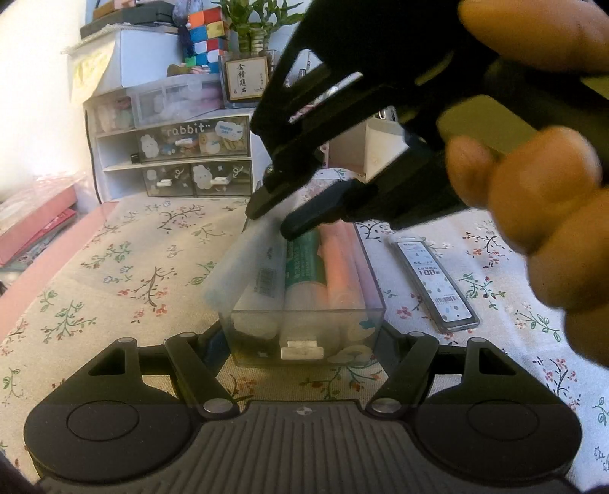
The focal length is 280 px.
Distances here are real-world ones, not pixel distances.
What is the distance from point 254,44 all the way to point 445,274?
0.347m

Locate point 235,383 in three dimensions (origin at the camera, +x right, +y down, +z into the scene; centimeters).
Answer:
(-3.4, 6.4, 12.8)

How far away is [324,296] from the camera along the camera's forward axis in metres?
0.118

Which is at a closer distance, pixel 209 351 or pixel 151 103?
pixel 209 351

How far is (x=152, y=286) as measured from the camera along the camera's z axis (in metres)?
0.186

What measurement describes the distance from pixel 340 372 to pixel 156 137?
30.3 centimetres

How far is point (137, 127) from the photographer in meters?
0.257

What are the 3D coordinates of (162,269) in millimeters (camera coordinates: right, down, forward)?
(-110, 11, 203)

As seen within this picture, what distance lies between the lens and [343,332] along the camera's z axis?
0.379ft

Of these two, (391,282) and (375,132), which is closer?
(391,282)

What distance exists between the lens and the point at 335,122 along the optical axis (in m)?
0.098

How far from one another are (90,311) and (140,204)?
17.9 centimetres

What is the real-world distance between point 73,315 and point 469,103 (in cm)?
25.5

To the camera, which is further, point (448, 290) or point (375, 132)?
point (375, 132)

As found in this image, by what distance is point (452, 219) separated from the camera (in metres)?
0.279

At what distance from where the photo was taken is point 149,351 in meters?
0.080

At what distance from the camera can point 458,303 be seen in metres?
0.173

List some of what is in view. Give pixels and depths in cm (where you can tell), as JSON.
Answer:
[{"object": "floral cloth", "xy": [114, 266], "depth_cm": 20.7}, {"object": "bright wall", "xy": [30, 95]}]
